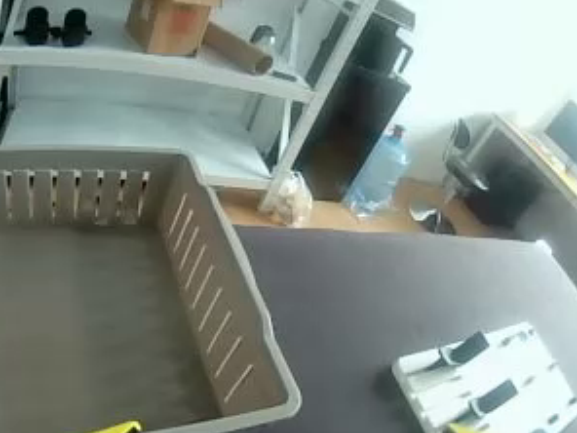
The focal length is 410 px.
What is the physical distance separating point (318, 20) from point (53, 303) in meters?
1.743

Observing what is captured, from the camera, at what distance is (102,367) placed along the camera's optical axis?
248mm

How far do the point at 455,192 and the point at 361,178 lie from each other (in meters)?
0.959

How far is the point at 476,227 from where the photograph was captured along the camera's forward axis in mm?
2611

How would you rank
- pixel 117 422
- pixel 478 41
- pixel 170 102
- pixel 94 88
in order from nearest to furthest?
pixel 117 422 → pixel 94 88 → pixel 170 102 → pixel 478 41

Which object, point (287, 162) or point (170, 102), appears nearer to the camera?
point (287, 162)

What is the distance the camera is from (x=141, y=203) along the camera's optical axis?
0.356m

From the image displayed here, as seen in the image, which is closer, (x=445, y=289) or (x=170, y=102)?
(x=445, y=289)

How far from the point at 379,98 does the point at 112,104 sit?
3.848 ft

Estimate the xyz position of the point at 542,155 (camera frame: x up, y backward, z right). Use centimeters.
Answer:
(43.8, -218.3, 156.4)

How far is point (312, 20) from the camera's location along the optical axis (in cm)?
169.0

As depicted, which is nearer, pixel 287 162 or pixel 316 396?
pixel 316 396

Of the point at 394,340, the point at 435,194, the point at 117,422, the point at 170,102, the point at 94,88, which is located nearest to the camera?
the point at 117,422

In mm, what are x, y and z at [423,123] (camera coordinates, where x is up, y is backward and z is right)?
(577, -2349, 808)

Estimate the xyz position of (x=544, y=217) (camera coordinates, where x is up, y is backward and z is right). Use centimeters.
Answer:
(5.4, -238.7, 172.2)

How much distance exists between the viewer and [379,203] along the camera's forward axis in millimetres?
2100

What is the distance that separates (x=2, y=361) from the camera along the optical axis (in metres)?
0.216

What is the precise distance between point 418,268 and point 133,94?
5.284 feet

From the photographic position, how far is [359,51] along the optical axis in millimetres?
1666

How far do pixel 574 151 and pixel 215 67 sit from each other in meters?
2.350

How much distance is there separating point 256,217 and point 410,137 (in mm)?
1207

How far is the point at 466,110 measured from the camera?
7.718 ft

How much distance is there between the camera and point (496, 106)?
2395mm
